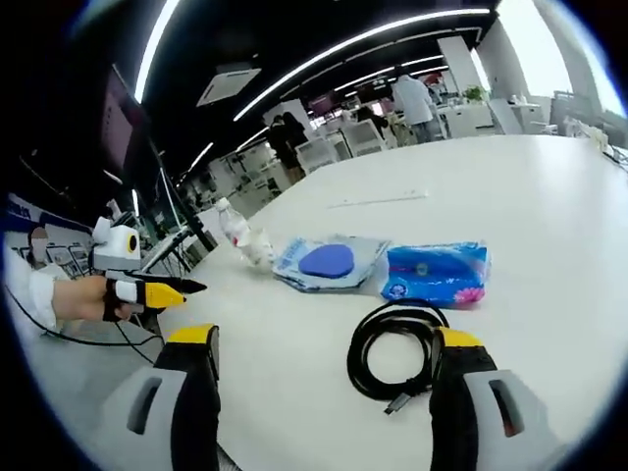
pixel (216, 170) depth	194.0 in
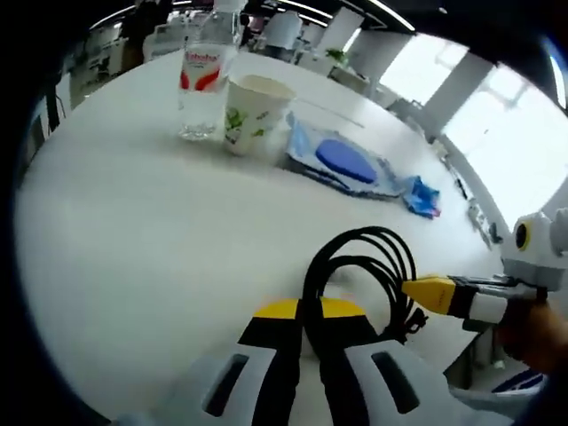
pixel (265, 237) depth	6.2 in
